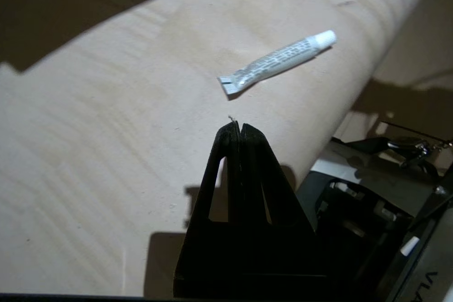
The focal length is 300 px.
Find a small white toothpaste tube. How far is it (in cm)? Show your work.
Position in the image: (303, 50)
Opposite edges: (223, 86), (335, 35)
Apparent span = √((335 - 223)² + (86 - 35)²) = 123 px
Real span ≈ 7.5 cm
Distance = focal length × real span / apparent span = 300 × 7.5 / 123 = 18.3 cm
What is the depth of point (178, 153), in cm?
18.0
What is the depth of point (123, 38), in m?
0.20
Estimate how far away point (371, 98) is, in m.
0.98
